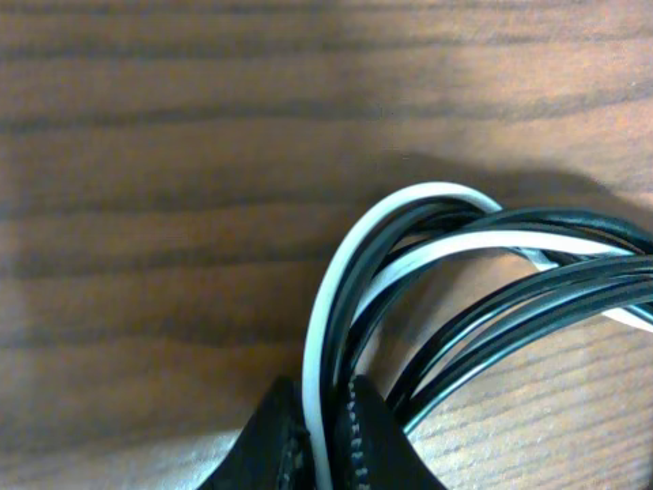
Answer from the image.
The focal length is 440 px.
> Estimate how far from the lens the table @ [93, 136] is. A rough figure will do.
8cm
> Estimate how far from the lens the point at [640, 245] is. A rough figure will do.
11cm
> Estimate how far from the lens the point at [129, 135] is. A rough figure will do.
8cm
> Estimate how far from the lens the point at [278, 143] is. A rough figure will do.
9cm
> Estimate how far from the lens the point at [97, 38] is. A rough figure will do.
8cm
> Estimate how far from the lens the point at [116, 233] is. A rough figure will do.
8cm
